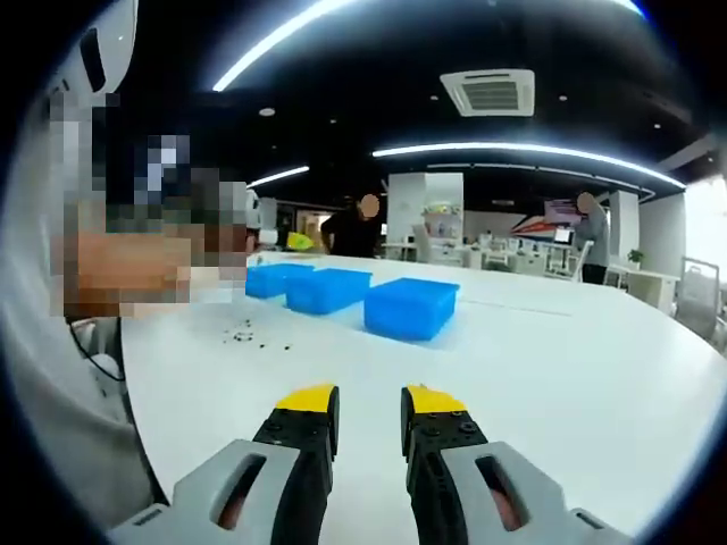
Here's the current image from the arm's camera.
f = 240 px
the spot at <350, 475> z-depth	10.9cm
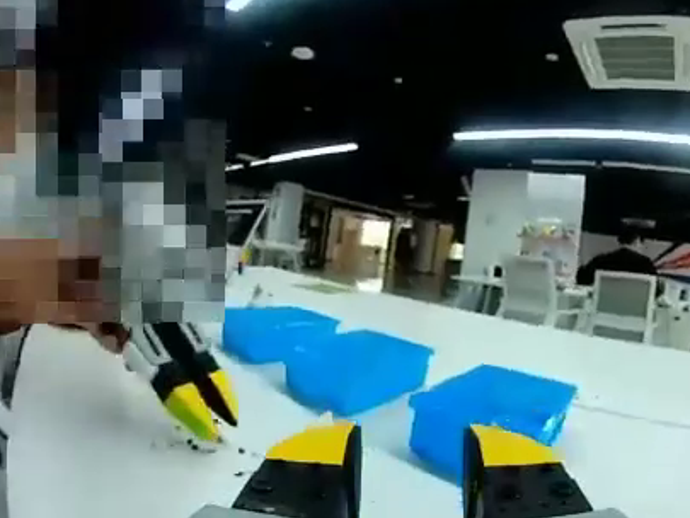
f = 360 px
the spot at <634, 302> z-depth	177.4cm
